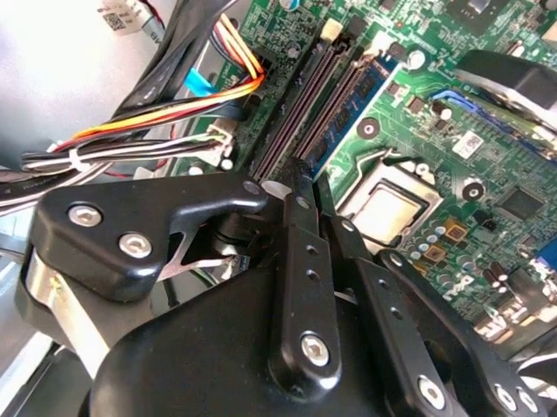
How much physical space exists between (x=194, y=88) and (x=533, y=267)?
23.4 centimetres

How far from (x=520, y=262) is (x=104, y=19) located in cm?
26.5

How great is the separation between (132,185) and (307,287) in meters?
0.052

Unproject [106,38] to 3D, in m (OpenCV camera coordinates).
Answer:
(-0.089, -0.088, 0.179)

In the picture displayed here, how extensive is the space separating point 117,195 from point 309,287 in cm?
5.2

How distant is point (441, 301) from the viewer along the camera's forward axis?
4.27 inches

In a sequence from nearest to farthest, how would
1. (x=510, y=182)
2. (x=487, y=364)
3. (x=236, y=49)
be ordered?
(x=487, y=364), (x=236, y=49), (x=510, y=182)

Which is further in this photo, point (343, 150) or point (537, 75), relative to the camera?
point (343, 150)

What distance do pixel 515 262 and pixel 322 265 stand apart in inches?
7.76

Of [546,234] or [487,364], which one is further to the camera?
[546,234]

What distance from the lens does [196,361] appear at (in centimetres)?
6.0

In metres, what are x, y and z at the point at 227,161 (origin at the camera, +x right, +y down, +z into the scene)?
(-0.026, -0.024, 0.182)

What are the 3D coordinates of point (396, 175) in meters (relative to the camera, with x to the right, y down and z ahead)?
(0.066, -0.017, 0.190)

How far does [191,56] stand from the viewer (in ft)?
0.399

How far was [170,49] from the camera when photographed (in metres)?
0.111

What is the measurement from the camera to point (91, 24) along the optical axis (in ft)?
0.579

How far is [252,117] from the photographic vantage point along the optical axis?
0.578 feet

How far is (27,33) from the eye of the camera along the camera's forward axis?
0.590 ft

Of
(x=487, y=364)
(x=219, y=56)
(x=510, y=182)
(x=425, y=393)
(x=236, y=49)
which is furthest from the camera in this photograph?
(x=510, y=182)

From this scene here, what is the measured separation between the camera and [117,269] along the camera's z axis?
68mm

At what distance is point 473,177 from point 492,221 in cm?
2.9

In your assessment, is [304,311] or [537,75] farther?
[537,75]

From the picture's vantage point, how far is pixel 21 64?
0.614 feet
